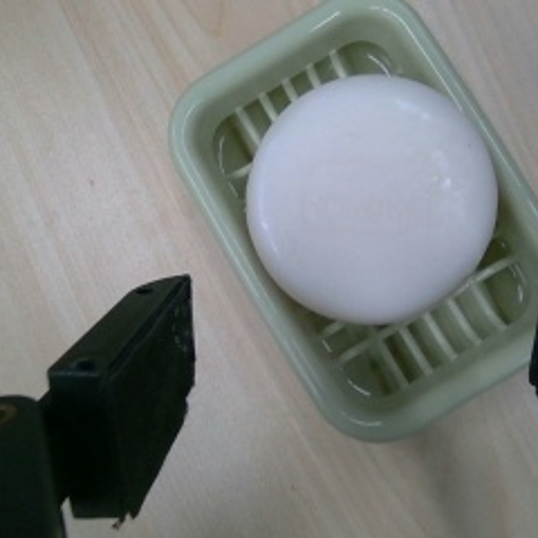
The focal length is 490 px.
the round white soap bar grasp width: 6.2 cm
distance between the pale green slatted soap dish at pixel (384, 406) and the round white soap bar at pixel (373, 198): 6.4 cm
